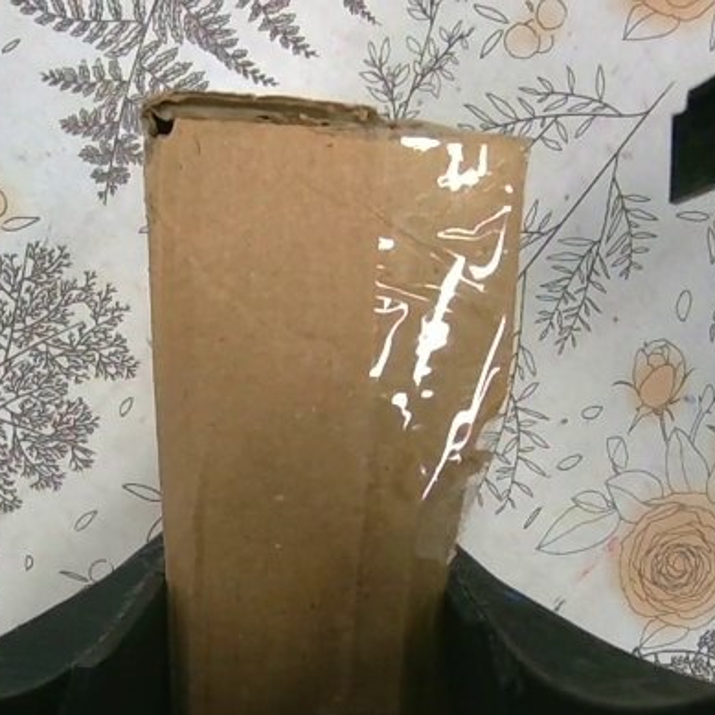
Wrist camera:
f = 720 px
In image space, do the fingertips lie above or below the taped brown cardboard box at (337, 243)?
below
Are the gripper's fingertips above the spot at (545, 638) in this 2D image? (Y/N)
Y
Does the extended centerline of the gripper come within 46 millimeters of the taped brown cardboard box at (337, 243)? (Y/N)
N
